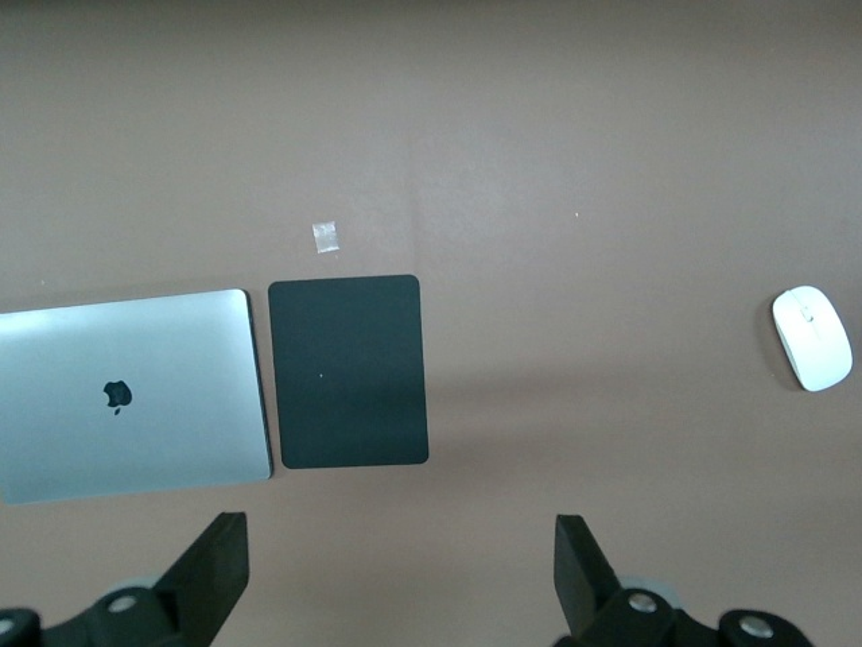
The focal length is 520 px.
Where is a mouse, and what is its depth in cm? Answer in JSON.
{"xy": [812, 333], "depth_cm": 54.0}
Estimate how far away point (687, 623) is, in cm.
10.5
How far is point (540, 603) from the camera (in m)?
0.59
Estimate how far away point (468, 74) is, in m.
0.53
